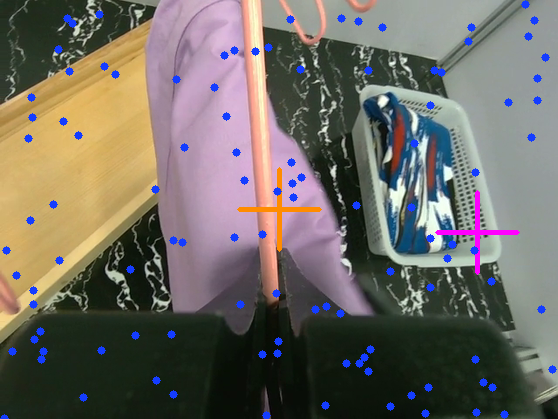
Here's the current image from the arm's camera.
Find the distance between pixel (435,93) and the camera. 87.5 cm or so.
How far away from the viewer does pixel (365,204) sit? Around 65.9 cm.
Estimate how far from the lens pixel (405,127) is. 57.2 cm or so.
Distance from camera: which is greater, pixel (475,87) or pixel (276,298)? Farther: pixel (475,87)
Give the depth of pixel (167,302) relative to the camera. It's 51.4 cm away.
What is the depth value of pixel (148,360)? Roughly 3.1 cm from the viewpoint.
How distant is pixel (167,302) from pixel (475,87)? My estimate is 86.3 cm.
